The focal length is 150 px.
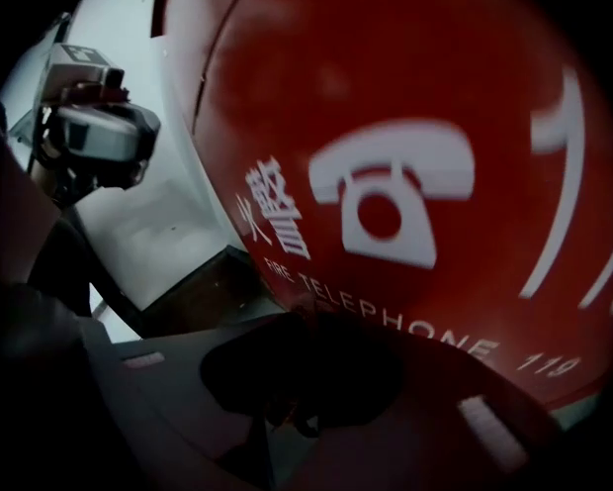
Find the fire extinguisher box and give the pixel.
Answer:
[417,109]

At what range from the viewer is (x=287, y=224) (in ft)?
0.273

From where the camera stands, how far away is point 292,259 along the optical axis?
0.108m

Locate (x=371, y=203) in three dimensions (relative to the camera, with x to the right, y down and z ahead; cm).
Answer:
(1.9, -1.3, 4.2)

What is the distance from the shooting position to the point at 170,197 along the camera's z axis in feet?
0.957

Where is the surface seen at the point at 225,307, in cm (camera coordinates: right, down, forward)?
(-22.9, 17.8, 38.3)

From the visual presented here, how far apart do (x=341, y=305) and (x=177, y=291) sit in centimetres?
41.7

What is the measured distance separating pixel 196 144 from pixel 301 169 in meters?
0.155

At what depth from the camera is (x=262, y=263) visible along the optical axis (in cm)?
18.1

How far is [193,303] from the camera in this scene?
0.328 metres

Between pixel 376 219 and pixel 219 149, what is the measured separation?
115 mm

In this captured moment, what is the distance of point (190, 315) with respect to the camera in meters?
0.321

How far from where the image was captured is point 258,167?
6.9 cm

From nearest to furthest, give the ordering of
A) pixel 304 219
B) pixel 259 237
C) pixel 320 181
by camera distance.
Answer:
pixel 320 181
pixel 304 219
pixel 259 237

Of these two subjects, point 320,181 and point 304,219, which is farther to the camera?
point 304,219

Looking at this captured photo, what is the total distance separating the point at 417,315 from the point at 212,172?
194 millimetres

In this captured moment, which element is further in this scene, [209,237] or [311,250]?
[209,237]

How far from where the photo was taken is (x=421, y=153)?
0.025 meters
